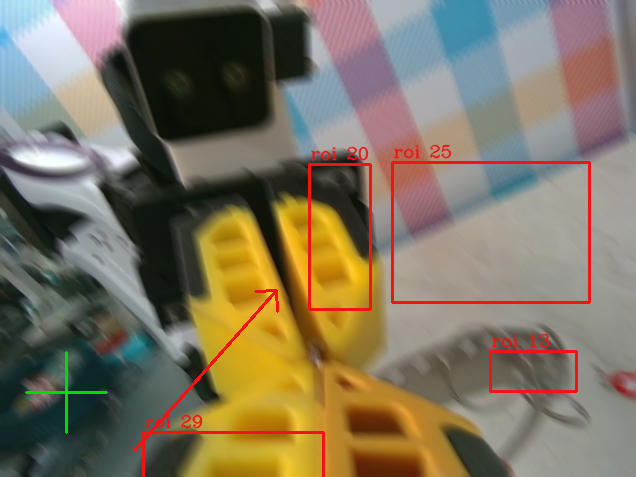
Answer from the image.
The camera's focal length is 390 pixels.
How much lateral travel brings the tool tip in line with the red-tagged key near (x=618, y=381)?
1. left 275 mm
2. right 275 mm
2
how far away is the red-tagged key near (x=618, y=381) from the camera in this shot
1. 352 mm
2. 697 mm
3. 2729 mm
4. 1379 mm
1
